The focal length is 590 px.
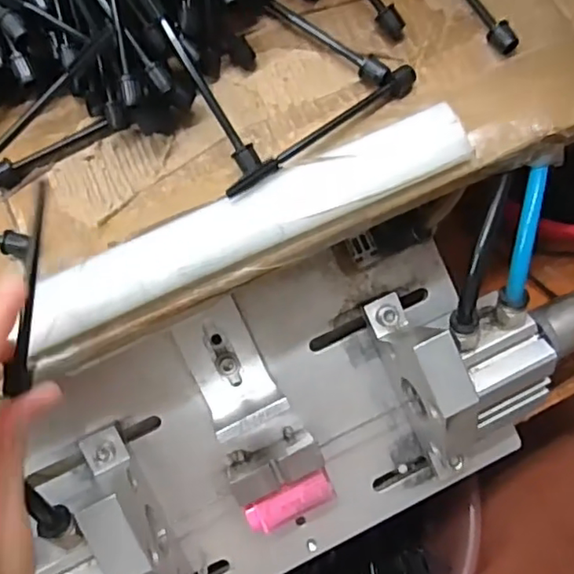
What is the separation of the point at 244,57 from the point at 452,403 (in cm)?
18.7

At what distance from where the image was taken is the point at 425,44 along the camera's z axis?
10.88 inches

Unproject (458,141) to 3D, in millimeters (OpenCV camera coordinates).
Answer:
(74, -62, 256)

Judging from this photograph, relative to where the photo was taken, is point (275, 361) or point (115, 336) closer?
point (115, 336)

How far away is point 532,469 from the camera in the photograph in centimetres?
50.7

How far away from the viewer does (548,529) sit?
0.482 meters

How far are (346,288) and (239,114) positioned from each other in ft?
0.390

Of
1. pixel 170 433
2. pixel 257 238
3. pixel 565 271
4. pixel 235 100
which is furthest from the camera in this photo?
pixel 565 271

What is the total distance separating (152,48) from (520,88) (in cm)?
16.3

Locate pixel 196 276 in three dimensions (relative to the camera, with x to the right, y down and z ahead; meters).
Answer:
(-0.037, -0.004, 0.243)

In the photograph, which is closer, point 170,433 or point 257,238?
point 257,238

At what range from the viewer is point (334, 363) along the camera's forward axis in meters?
0.338

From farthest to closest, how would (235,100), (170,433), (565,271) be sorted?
1. (565,271)
2. (170,433)
3. (235,100)

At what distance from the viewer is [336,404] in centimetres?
33.8

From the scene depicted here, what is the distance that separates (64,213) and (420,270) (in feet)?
0.647

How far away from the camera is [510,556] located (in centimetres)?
48.9

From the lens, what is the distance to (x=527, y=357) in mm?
290

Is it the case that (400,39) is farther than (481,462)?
No

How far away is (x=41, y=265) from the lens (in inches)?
9.91

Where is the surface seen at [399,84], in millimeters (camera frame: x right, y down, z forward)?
(49, -89, 263)

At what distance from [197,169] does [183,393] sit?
0.414 ft

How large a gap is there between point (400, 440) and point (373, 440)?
1.6 cm

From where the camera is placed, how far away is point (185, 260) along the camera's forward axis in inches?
9.55
